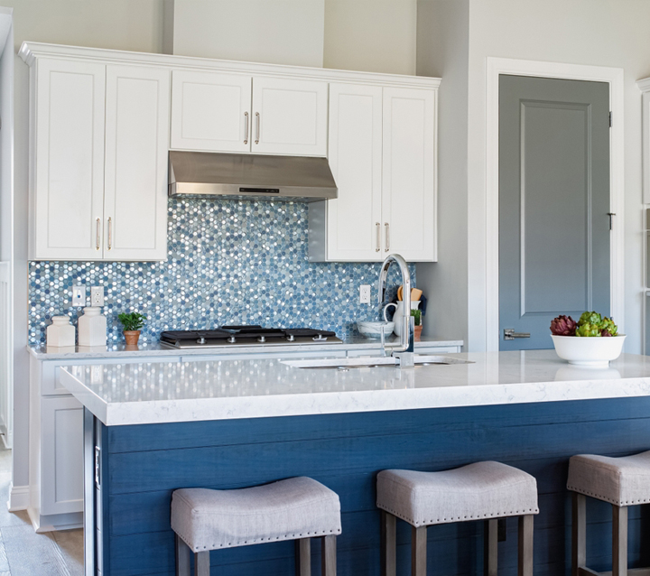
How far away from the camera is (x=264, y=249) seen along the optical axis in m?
4.57

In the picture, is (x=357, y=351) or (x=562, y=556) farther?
(x=357, y=351)

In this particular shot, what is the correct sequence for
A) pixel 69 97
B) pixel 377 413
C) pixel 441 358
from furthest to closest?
pixel 69 97 → pixel 441 358 → pixel 377 413

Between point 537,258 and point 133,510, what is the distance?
9.98 feet

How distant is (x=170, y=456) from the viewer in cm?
214

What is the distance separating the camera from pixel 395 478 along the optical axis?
220cm

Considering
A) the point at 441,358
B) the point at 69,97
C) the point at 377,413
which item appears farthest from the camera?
the point at 69,97

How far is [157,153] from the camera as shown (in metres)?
4.06

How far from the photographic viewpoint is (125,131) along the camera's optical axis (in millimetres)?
4008

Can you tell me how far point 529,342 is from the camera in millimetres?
4422

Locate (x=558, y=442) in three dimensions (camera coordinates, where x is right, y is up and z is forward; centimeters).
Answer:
(81, -53, 259)

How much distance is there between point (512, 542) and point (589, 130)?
2858 mm

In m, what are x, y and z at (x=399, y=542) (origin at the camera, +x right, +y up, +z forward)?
(0.24, -0.82, 2.42)

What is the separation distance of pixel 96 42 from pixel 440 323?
262 cm

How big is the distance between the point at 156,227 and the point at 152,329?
2.10 ft

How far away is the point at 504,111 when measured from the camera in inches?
173

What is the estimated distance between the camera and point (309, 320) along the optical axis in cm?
467

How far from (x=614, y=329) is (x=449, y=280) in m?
1.89

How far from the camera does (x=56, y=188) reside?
3889 mm

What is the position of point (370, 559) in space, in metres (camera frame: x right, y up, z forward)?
(0.15, -0.87, 2.39)

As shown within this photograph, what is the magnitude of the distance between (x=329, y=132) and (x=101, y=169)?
4.28 feet

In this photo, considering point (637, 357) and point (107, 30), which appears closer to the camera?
point (637, 357)

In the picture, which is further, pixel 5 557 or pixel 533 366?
pixel 5 557
